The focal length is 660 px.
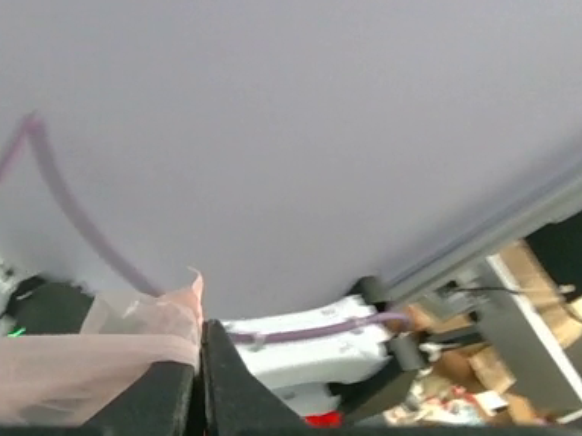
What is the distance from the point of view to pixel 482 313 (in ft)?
3.69

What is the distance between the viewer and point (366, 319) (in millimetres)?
552

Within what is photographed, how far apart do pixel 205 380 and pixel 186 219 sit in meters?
0.73

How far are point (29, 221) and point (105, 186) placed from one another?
0.389 feet

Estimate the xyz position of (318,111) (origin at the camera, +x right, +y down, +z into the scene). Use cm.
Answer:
(2.8, -12.0, 75.8)

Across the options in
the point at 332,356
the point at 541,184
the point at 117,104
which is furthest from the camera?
the point at 541,184

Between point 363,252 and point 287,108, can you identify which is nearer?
point 287,108

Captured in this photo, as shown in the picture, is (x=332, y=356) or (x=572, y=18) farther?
(x=572, y=18)

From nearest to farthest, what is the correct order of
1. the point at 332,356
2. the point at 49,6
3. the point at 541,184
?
1. the point at 332,356
2. the point at 49,6
3. the point at 541,184

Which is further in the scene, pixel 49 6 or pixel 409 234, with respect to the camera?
pixel 409 234

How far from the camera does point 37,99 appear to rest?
727 mm

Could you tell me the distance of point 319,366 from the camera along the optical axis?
0.52m

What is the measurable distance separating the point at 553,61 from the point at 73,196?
57.4 cm

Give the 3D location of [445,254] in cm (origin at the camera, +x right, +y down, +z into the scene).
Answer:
(19.4, 4.8, 86.5)

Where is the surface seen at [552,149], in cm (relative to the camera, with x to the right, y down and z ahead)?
(30.0, -7.9, 80.4)

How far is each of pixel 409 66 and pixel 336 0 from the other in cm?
11.0

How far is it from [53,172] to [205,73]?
229 millimetres

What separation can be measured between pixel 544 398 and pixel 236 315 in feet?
1.75

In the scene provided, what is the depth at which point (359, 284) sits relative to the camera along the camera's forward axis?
22.67 inches

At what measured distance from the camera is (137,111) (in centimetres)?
74.3

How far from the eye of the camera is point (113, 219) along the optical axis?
0.82 metres

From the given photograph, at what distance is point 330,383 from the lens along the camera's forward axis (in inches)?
23.22

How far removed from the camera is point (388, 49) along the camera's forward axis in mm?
723
